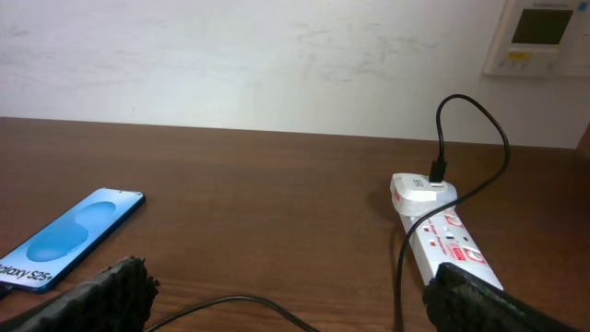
In which lateral direction, left or right, does the phone sit relative to the gripper?
a) right b) left
Answer: b
Looking at the gripper, is the black plug at pixel column 439, row 165 off to its left or its right?
a) right b) left
Answer: a
In gripper-forward terms, how far away is the phone from the tips?
a) 15.7 cm b) 11.0 cm
Answer: a
Side of the white adapter with respect to the end effector: left or right?
a) right b) left
Answer: a
How much approach distance remains between the fingertips and the white adapter?
a) 18.6 cm b) 11.0 cm
Answer: a
